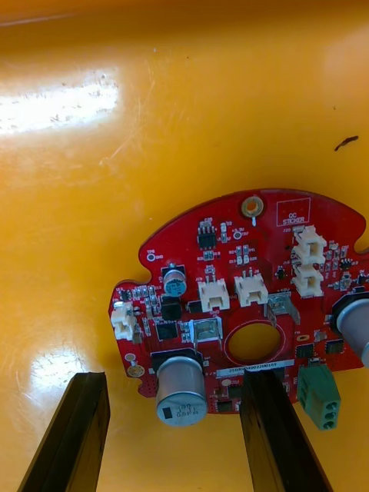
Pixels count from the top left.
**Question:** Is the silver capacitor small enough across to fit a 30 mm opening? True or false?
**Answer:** True.

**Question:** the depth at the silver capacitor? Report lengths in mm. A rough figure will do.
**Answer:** Roughly 90 mm.

